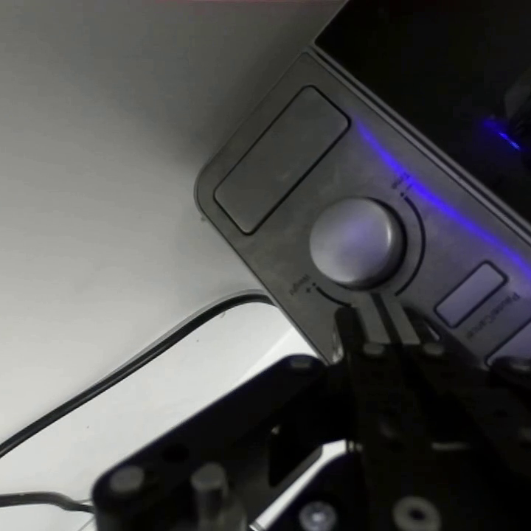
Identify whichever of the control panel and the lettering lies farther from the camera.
the control panel
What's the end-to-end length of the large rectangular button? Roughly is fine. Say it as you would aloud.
six centimetres
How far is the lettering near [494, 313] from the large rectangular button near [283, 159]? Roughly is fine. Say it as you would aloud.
nine centimetres
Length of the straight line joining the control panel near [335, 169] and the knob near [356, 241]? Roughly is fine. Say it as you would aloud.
three centimetres
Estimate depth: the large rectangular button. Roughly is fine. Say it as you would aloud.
twenty centimetres
